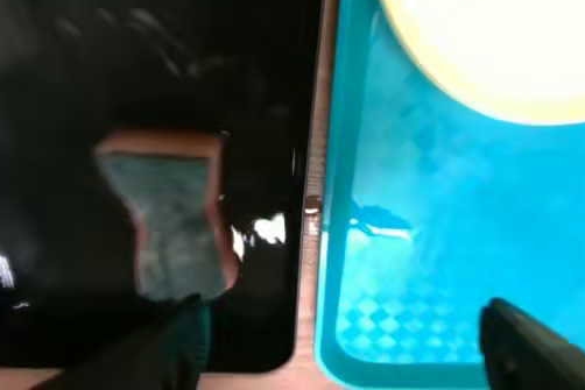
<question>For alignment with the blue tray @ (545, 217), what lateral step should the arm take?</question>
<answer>right by 4.8 inches</answer>
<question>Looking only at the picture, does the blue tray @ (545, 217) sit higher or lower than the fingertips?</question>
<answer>higher</answer>
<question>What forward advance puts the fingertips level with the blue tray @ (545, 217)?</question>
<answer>around 4.9 inches</answer>
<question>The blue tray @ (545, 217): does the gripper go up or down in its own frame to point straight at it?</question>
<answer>down</answer>
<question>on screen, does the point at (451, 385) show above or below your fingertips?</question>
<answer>below</answer>
